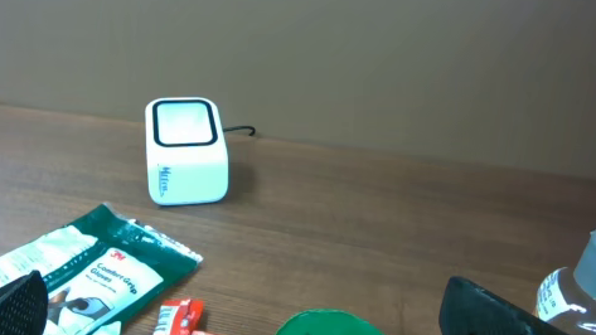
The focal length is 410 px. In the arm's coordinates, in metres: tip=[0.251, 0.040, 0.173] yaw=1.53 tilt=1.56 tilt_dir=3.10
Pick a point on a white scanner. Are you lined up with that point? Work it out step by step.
White scanner: pixel (185, 154)
Where the gripper would land if lowered straight down: below the image
Offset right in the image ≈ -0.058 m
Offset up in the image ≈ 0.329 m
Image right, in the arm's axes = (cos(yaw), sin(yaw)) = (cos(1.53), sin(1.53)) = (0.041, 0.999)
Image up, in the arm's axes = (-sin(yaw), cos(yaw)) = (-0.999, 0.041)
Move = offset right · image right + offset up · image up = -0.058 · (0.041, 0.999) + 0.329 · (-0.999, 0.041) = (-0.331, -0.044) m
New position = tip + move = (0.251, 0.040) + (-0.331, -0.044) = (-0.080, -0.004) m
Length of the move = √((-0.331)² + (-0.044)²) = 0.334 m
Lined up (within 0.02 m)? 0.334 ≥ 0.02, so no
